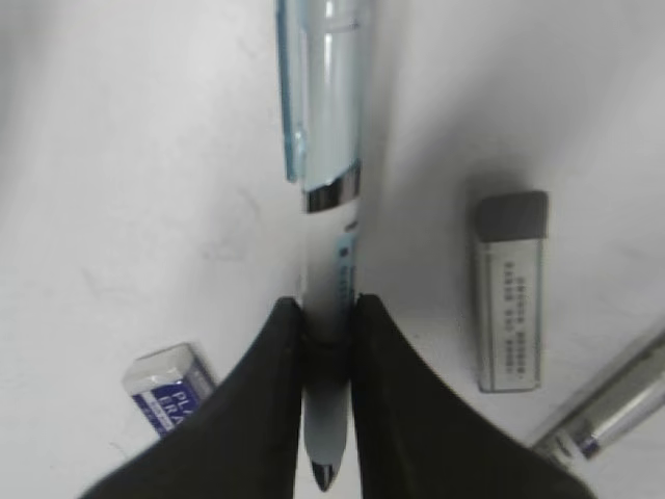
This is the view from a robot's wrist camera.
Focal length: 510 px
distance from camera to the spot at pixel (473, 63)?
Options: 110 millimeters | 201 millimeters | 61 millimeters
110 millimeters
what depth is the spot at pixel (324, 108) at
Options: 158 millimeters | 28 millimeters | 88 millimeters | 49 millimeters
88 millimeters
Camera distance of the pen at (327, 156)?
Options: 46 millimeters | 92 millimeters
92 millimeters
